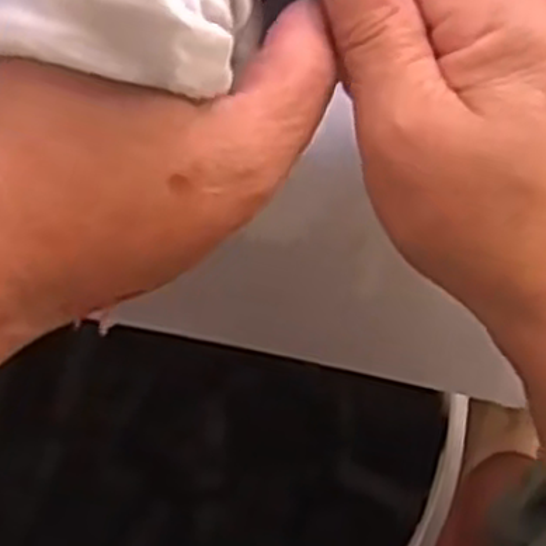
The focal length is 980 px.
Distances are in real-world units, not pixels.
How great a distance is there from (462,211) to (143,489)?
0.29m

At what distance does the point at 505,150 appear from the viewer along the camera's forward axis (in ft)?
0.73

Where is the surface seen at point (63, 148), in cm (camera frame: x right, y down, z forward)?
(-4.3, -2.7, 21.2)

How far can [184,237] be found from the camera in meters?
0.22

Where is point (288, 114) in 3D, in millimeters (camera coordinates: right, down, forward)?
(3, -37, 229)

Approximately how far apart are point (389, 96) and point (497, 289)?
0.177ft

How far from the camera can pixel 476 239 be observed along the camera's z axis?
9.04 inches

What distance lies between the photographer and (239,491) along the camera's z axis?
48.7 cm

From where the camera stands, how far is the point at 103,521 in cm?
48.5

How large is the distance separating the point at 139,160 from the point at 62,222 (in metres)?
0.02

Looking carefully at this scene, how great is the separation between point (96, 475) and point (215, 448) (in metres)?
0.05

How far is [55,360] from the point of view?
0.49m

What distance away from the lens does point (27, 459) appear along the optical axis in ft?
1.61

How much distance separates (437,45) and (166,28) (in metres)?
0.07

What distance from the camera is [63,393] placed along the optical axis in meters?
0.49

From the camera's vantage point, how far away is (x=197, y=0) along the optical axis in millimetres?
210

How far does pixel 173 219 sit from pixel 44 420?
29.0 centimetres

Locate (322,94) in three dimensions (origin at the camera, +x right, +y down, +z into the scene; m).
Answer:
(0.012, -0.043, 0.237)
